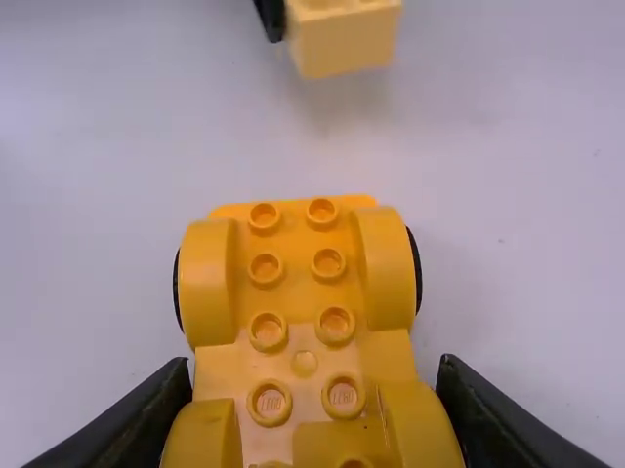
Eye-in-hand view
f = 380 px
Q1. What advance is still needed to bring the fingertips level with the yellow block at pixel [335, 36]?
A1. 61 mm

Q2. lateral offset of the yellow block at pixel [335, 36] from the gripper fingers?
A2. 6 mm to the right

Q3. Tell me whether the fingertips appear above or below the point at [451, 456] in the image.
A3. above

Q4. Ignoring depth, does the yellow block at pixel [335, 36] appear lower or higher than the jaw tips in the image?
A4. higher

